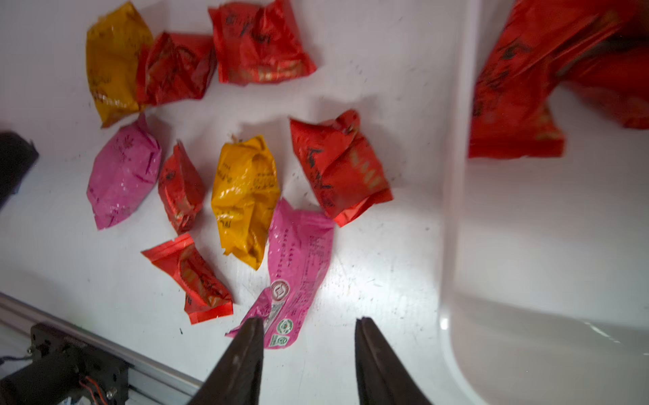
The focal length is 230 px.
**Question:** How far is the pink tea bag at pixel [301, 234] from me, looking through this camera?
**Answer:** 18.3 centimeters

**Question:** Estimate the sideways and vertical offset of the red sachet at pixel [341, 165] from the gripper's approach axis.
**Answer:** Right by 1.7 centimeters, then up by 3.7 centimeters

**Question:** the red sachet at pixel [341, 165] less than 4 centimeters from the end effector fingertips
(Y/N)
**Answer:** N

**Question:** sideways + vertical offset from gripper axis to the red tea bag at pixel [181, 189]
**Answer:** Left by 11.7 centimeters, then up by 1.0 centimeters

